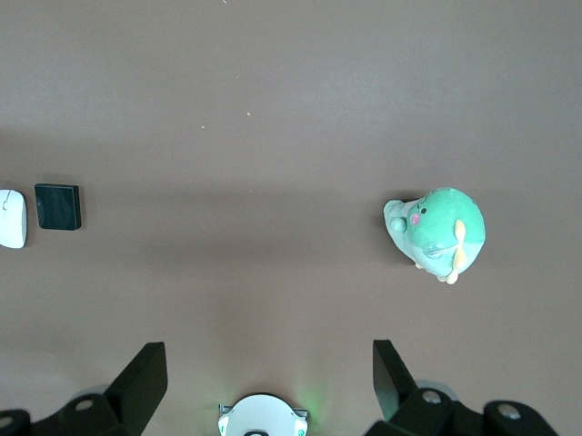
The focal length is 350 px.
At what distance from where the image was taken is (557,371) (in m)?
0.696

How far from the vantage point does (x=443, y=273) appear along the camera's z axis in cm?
48.7

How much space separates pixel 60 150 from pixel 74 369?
463 millimetres

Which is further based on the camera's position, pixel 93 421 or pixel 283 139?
pixel 283 139

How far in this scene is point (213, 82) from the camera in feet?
1.952

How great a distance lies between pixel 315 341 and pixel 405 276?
22.1cm

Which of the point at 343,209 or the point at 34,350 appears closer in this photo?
the point at 343,209

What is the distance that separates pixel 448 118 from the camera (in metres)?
0.592

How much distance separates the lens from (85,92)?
60.7 centimetres

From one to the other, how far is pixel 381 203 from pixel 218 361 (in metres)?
0.459

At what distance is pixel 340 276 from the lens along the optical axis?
668 mm

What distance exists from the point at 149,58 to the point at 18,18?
0.735ft

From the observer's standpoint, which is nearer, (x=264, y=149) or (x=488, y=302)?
(x=264, y=149)

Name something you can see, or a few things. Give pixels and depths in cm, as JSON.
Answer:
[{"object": "phone", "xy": [57, 205], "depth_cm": 64.0}, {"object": "mouse", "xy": [11, 219], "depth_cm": 63.9}]

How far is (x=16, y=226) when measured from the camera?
643 millimetres

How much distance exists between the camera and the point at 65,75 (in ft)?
1.976

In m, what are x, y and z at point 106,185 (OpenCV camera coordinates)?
(-0.344, -0.062, 0.645)

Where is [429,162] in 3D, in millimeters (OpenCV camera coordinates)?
(238, -100, 611)
